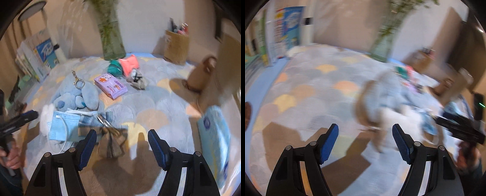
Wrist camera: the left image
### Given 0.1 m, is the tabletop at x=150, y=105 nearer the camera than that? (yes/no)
no

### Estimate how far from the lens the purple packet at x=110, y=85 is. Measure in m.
The camera is separated from the purple packet at x=110, y=85 by 0.197 m.

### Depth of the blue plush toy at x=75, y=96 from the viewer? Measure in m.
The range from the camera to the blue plush toy at x=75, y=96 is 0.181 m.

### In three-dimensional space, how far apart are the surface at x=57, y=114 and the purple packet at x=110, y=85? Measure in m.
Measured point to point, the surface at x=57, y=114 and the purple packet at x=110, y=85 are 0.122 m apart.

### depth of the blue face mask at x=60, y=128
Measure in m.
The blue face mask at x=60, y=128 has a depth from the camera of 0.116 m.

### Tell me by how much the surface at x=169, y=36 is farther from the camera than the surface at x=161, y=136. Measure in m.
The surface at x=169, y=36 is more remote from the camera than the surface at x=161, y=136 by 0.068 m.

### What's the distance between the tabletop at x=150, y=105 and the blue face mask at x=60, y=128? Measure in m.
The estimated distance from the blue face mask at x=60, y=128 to the tabletop at x=150, y=105 is 0.164 m.

